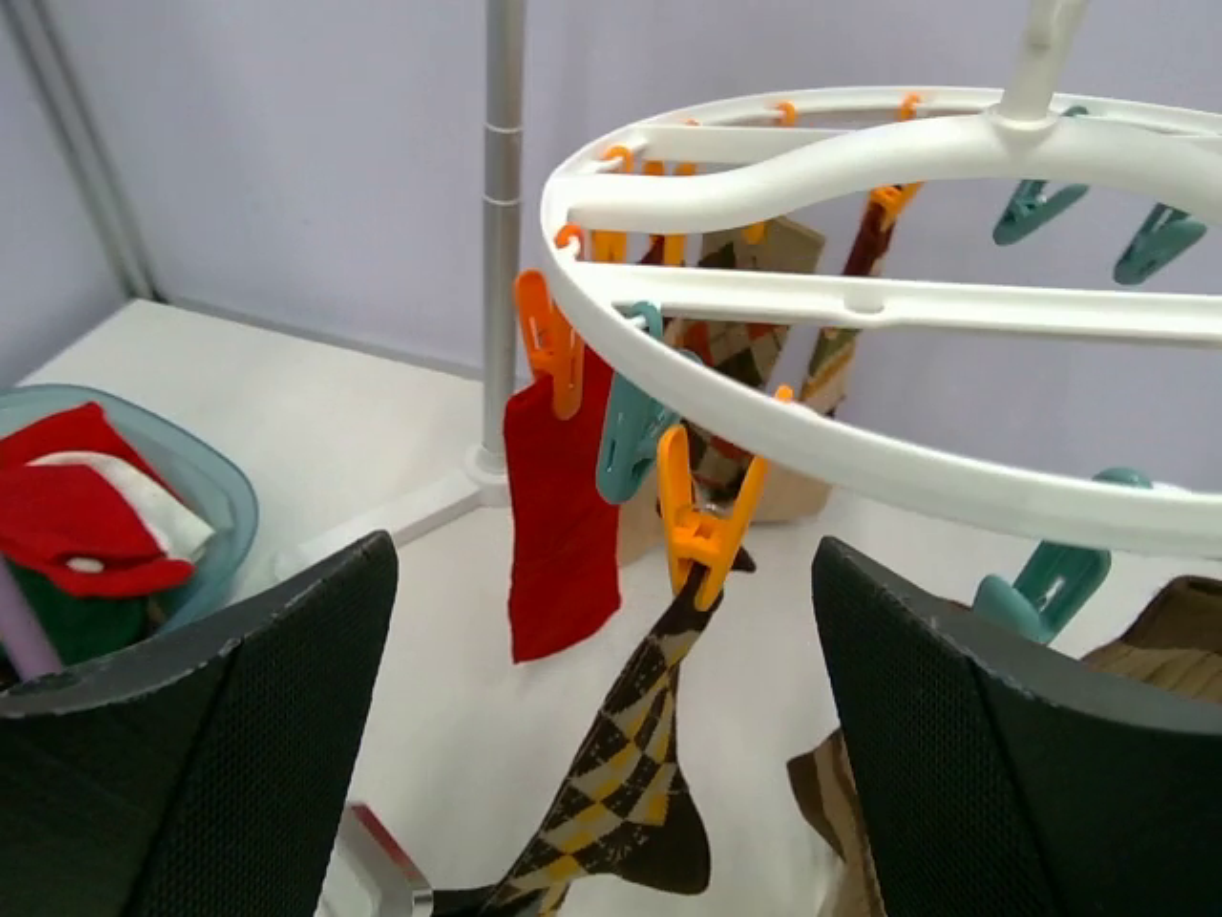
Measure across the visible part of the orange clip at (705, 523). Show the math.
Physical span ≈ 2.5 cm
Edges: (658, 504), (741, 538)
Apparent span = √((741 − 658)² + (538 − 504)²) = 90 px
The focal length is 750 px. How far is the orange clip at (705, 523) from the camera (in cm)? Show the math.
Depth = focal length × physical span ÷ apparent span = 750 × 2.5 ÷ 90 = 20.8 cm
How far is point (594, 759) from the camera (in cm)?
24.4
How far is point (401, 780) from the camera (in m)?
0.446
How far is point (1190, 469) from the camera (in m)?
0.614
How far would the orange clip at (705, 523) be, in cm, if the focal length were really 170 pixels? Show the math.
Depth = focal length × physical span ÷ apparent span = 170 × 2.5 ÷ 90 = 4.7 cm
